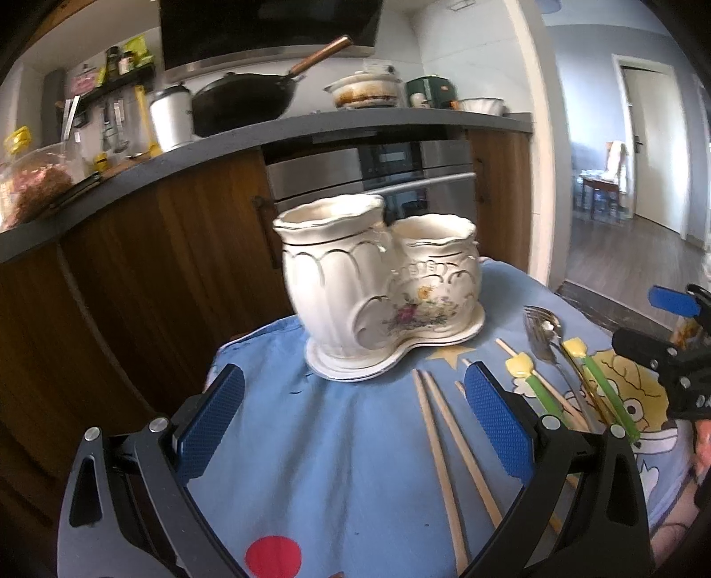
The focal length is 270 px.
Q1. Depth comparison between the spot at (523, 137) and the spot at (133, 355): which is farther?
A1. The spot at (523, 137).

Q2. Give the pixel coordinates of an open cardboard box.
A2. Open cardboard box not visible.

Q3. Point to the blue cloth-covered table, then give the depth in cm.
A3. (320, 453), 17.9 centimeters

